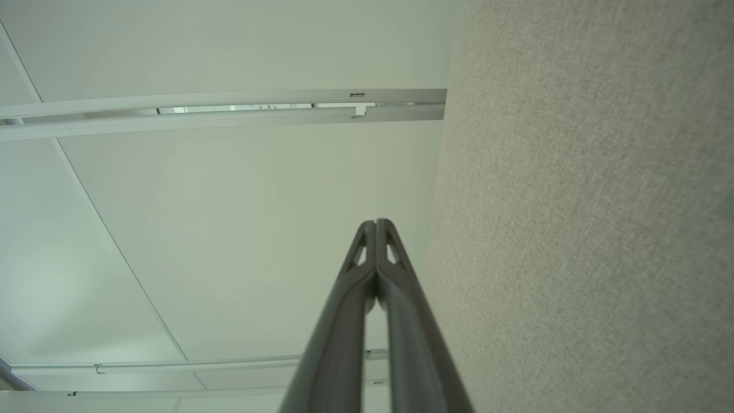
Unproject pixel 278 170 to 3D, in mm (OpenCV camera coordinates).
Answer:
(-156, -63, 516)

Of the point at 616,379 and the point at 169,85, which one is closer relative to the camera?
the point at 616,379

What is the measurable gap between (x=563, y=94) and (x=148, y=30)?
546mm

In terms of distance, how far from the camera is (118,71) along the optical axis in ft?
1.437

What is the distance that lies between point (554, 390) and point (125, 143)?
70.7 cm

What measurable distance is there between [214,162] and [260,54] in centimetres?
20.1

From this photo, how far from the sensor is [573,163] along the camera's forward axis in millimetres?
172

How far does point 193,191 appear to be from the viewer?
52.9cm

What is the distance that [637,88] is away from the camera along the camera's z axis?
130 millimetres

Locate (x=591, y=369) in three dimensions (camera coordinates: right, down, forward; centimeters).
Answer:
(13.8, 10.0, 16.5)

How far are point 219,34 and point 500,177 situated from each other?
0.450m

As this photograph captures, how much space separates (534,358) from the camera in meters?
0.218

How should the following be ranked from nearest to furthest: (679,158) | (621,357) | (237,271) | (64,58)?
1. (679,158)
2. (621,357)
3. (64,58)
4. (237,271)

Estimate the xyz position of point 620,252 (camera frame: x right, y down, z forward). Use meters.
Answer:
(0.133, 0.025, 0.143)

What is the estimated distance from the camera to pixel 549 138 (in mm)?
193

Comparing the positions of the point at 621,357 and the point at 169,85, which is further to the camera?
the point at 169,85

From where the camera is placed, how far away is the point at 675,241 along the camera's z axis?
0.118m

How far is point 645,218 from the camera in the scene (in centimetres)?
13.0

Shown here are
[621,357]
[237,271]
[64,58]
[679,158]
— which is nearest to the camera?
[679,158]

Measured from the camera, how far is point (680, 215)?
0.115 m

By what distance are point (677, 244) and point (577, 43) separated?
0.407ft

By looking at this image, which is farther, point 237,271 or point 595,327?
point 237,271

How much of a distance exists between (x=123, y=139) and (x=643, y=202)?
2.319 feet
